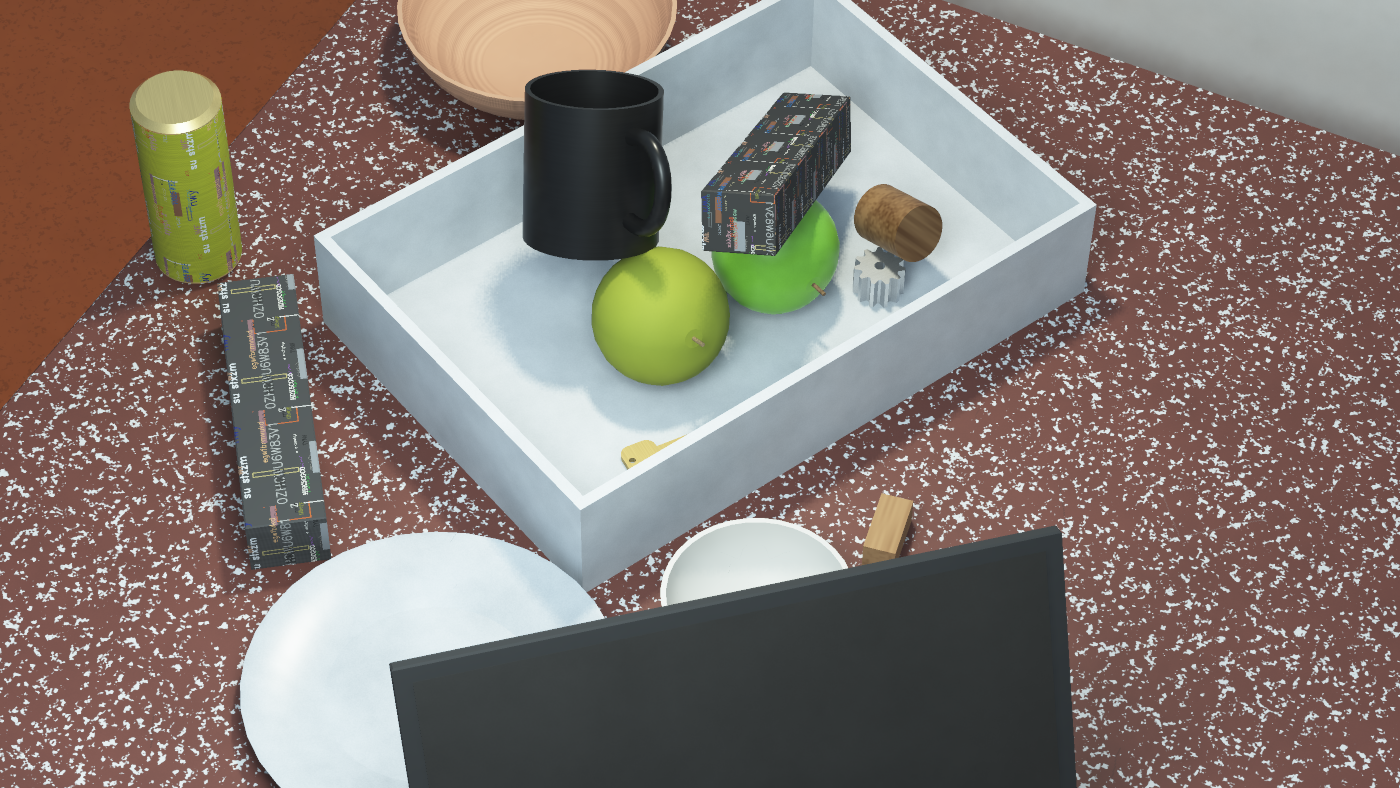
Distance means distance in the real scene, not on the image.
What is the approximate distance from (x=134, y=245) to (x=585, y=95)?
51.71 inches

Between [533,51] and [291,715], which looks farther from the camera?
[533,51]

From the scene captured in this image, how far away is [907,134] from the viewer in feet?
6.596

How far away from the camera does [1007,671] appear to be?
159.1 centimetres

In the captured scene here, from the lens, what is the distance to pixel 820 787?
159.1 cm

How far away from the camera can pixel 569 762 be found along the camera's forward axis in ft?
5.085

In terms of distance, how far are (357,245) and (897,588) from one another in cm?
47.9

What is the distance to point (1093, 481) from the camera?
184.5cm

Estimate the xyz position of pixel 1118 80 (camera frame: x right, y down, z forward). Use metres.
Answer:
(0.271, -0.203, 2.067)

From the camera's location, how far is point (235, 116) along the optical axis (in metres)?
3.218

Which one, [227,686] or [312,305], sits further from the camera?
[312,305]

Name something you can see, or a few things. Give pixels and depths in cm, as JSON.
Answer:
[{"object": "box", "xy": [776, 174], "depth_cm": 180.3}, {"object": "bowl", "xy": [528, 42], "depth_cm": 207.8}]

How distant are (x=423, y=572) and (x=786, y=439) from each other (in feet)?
0.724

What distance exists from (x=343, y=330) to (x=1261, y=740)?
0.588m

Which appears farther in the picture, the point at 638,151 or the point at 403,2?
the point at 403,2

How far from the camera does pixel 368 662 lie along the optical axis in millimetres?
1749

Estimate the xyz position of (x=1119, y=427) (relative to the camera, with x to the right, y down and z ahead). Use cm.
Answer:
(24.6, 2.0, 187.2)

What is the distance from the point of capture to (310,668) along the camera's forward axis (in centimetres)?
174.2
